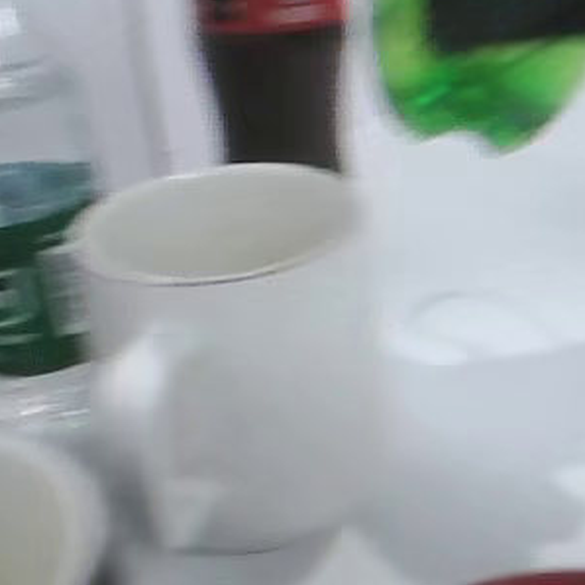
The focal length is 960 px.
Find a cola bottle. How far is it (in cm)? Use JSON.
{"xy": [275, 67], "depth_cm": 35.7}
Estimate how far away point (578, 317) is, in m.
0.384
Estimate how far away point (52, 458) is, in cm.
17.9
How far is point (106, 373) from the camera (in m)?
0.230
